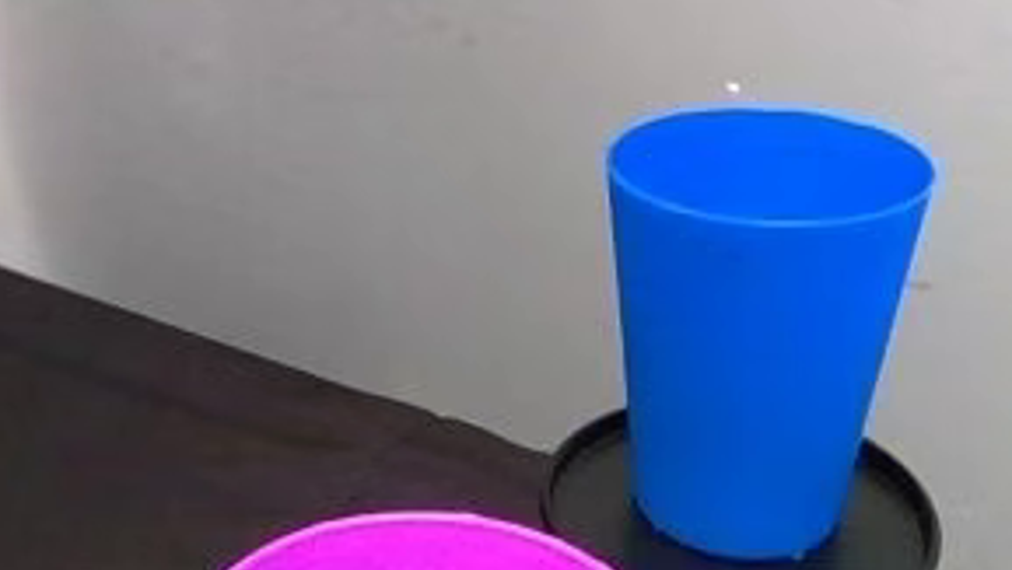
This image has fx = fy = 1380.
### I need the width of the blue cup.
50 millimetres

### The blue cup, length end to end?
95 millimetres

